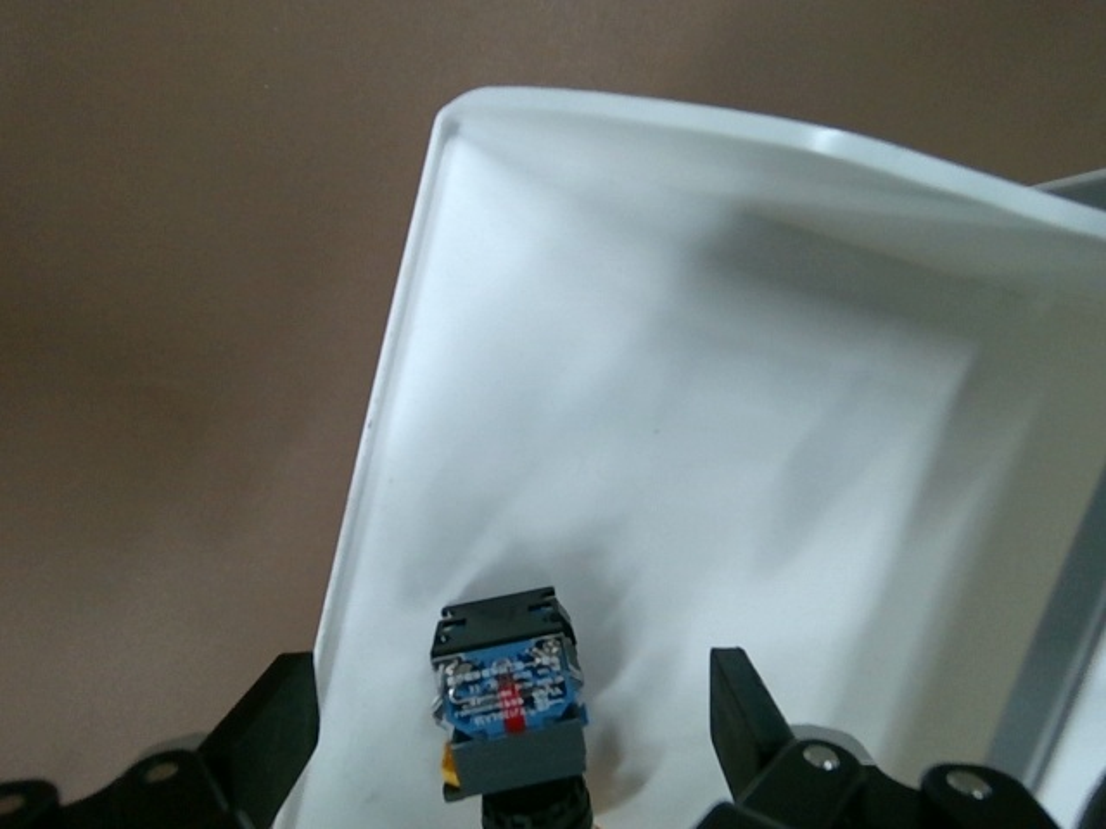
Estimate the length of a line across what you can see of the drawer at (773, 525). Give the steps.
Actual size: about 19.5 cm
Opposite edges: (362, 438), (1055, 586)
Size in the image = sqrt((1055 - 362)^2 + (586 - 438)^2) = 709 px
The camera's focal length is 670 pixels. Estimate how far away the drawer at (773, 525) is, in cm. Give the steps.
Depth = focal length * actual size / size in the image = 670 * 19.5 / 709 = 18.4 cm
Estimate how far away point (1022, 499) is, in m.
0.19
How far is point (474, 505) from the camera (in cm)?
19.7
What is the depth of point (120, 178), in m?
0.36
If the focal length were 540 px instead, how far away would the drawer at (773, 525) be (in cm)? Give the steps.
Depth = focal length * actual size / size in the image = 540 * 19.5 / 709 = 14.9 cm
